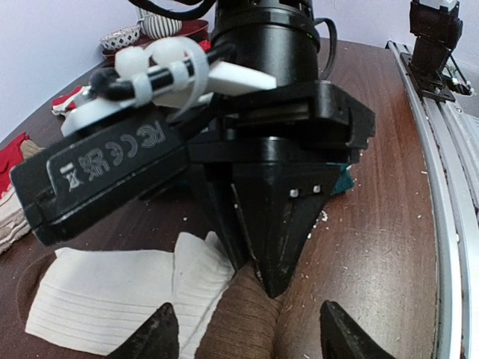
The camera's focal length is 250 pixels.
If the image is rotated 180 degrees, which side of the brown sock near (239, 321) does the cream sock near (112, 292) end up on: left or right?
Right.

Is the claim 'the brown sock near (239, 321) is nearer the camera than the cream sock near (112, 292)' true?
Yes.

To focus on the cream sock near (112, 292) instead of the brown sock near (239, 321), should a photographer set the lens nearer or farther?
Farther.

